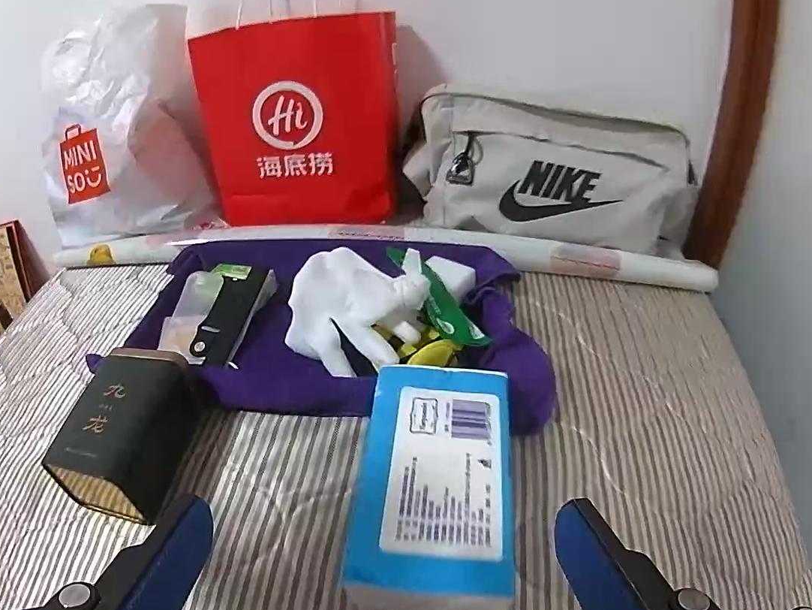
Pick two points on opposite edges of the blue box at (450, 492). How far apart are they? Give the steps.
True size: about 8.7 cm
Opposite edges: (356, 485), (511, 497)
Size in pixels = sqrt((511 - 356)^2 + (497 - 485)^2) = 155 px
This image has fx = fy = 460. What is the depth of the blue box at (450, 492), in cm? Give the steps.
Distance from the camera = focal length * true size / size in pixels = 460 * 8.7 / 155 = 25.8 cm
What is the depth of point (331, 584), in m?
0.27
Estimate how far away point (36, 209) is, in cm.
67.6
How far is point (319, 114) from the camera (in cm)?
46.3
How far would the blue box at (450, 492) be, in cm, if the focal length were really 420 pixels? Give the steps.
Distance from the camera = focal length * true size / size in pixels = 420 * 8.7 / 155 = 23.6 cm
